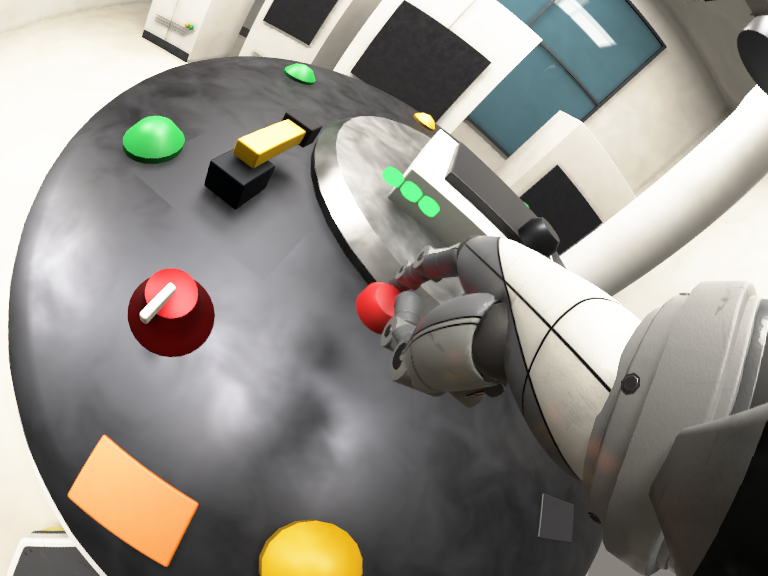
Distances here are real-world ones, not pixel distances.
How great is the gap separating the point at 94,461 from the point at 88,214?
0.605 ft

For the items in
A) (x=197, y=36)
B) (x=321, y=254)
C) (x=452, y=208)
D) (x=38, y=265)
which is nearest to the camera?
(x=38, y=265)

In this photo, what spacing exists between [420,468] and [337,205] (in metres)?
0.266

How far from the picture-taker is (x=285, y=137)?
0.271 meters

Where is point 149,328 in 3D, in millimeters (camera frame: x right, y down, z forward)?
(-147, 25, 154)

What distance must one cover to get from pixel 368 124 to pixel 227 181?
0.992ft

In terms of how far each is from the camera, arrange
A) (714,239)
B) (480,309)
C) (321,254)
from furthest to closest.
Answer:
(714,239) > (321,254) > (480,309)

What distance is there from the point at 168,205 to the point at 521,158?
2.038 m

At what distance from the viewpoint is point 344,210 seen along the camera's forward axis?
313 millimetres

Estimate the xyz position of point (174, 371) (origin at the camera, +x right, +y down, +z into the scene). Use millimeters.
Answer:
(-134, 54, 162)

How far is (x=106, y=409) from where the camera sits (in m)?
0.121

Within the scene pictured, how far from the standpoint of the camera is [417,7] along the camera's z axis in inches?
48.64

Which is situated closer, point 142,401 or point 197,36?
point 142,401

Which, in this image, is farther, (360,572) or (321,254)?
(321,254)

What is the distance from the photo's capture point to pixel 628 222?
0.841m

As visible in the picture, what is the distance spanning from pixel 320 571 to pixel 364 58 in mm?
2075

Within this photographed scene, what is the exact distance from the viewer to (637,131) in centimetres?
218.6

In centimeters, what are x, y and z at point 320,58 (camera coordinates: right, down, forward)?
(-50.1, -181.2, 194.0)

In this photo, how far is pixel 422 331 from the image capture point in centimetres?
10.3

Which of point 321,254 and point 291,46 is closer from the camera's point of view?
point 321,254

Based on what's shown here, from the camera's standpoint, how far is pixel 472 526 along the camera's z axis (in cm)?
21.8

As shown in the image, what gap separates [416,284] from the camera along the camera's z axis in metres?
0.203

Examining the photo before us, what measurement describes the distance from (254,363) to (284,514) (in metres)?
0.106
